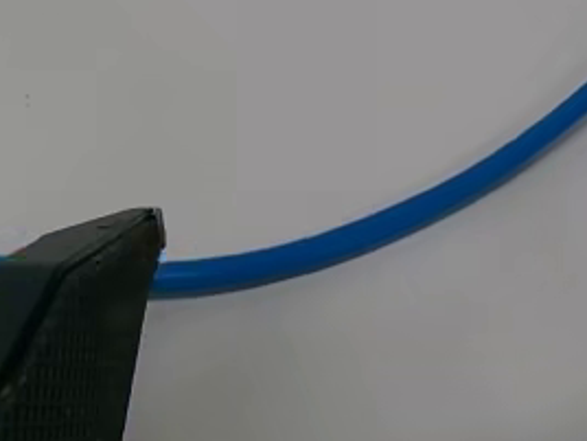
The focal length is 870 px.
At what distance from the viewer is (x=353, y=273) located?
0.138m

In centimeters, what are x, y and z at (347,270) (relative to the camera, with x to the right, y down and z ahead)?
(0.9, 0.8, 13.8)

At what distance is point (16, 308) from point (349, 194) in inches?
3.25

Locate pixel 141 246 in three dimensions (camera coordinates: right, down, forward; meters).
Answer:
(-0.016, 0.003, 0.096)

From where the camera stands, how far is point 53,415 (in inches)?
2.88

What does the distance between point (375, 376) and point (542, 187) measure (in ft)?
0.166

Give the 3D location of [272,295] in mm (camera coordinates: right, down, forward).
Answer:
(-3, 11, 133)

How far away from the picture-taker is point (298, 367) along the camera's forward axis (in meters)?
0.126

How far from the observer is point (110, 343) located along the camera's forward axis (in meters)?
0.086

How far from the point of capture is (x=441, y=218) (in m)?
0.146

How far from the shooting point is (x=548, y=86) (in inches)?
6.74

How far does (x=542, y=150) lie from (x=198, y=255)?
0.067 m

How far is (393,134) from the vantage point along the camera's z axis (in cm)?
15.8

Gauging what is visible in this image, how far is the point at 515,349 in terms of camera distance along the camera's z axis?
131 millimetres

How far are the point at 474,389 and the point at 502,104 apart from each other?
0.064m

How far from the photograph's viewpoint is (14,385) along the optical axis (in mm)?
67
